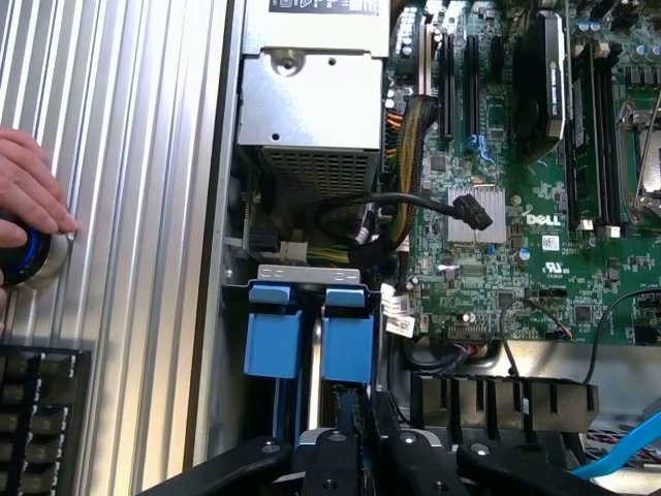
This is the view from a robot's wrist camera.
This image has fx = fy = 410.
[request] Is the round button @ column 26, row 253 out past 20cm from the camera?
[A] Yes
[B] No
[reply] A
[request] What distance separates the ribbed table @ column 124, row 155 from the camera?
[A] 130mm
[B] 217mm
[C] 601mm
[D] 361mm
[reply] D
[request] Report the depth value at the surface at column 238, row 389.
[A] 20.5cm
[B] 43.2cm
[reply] A
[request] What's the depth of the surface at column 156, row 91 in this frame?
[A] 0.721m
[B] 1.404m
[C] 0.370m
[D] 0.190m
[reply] C
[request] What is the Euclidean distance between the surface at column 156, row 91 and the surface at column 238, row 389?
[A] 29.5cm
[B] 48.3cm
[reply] A
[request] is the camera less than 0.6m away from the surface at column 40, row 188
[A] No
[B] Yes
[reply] B
